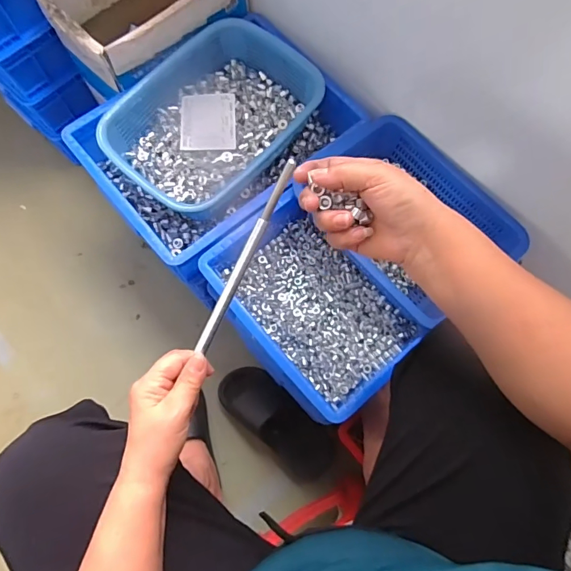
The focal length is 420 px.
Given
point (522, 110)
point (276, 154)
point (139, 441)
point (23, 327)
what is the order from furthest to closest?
point (23, 327) > point (276, 154) > point (522, 110) > point (139, 441)

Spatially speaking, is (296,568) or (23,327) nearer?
(296,568)

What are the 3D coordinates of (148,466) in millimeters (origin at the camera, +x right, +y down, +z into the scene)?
(-118, 157, 365)

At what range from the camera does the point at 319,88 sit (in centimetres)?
69.5

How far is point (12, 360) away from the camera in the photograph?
2.845ft

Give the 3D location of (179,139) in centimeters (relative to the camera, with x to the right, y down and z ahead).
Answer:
(-17.9, -24.7, 71.4)

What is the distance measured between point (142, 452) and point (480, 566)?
0.270 metres

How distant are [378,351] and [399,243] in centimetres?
31.6

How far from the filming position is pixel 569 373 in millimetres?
301

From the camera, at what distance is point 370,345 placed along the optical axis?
2.136 ft

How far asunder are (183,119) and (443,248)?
54.2 centimetres

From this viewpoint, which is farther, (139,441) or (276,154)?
(276,154)

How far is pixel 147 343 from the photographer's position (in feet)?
2.950

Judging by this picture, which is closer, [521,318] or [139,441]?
[521,318]

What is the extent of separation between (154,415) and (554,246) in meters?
0.627

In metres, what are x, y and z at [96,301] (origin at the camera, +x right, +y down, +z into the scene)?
(-0.407, 0.035, 0.910)

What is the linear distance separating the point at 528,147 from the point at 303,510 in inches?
28.00

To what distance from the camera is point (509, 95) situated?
1.906 ft

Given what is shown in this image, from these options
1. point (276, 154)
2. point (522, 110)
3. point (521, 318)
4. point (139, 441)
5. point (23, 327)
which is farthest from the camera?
point (23, 327)

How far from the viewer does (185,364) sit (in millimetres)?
404

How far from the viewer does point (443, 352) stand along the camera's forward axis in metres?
0.433

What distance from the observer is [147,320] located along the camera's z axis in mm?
910

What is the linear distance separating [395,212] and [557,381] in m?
0.171
